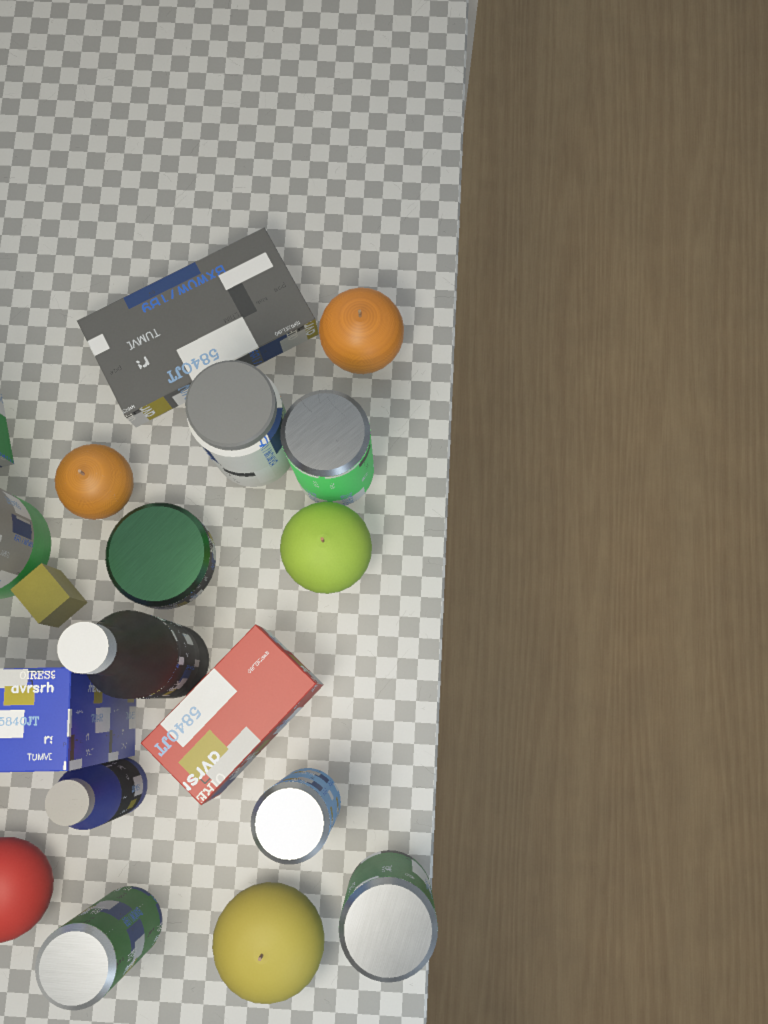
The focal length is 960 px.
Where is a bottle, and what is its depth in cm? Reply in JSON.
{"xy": [135, 655], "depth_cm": 61.7}
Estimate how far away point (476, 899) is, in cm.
135.9
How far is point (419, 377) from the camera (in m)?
0.834
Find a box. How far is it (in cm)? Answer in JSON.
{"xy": [60, 721], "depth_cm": 62.2}
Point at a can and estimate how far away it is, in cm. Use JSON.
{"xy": [295, 816], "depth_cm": 63.7}
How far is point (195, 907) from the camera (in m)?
0.754
